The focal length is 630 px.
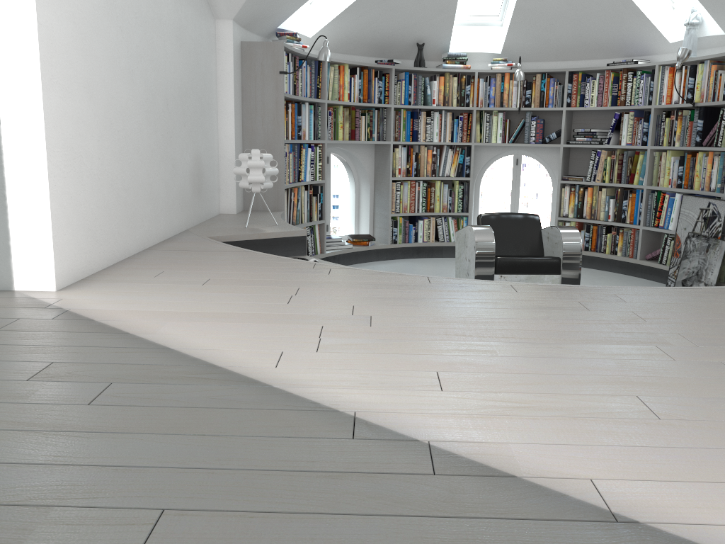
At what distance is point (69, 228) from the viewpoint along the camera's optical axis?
99.8 inches

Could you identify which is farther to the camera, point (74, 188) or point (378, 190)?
point (378, 190)

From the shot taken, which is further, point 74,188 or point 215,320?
point 74,188

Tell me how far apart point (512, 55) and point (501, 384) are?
19.7ft

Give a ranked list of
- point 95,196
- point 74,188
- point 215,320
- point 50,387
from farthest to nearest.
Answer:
point 95,196 > point 74,188 > point 215,320 > point 50,387

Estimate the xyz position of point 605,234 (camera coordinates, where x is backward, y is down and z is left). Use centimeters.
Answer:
(-653, -19, -253)

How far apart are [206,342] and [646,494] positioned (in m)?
1.24

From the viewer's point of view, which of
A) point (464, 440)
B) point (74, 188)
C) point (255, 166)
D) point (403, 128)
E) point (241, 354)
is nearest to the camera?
point (464, 440)

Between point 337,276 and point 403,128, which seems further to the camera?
point 403,128

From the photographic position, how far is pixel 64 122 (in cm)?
248

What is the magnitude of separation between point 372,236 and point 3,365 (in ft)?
17.4

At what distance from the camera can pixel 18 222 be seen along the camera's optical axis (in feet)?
7.85

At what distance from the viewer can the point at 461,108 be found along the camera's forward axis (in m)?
6.79

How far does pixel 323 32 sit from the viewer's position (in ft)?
19.8

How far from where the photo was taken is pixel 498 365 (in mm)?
1718

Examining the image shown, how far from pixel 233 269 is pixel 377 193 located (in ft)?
13.8

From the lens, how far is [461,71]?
672 centimetres

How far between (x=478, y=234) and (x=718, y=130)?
2.39m

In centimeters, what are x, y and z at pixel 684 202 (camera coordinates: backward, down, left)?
(-562, -45, -289)

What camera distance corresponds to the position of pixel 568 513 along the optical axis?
1037mm

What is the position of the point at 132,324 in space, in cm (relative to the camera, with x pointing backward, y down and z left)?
(-203, 23, 74)

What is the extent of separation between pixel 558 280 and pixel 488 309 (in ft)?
8.78

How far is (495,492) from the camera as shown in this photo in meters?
1.09
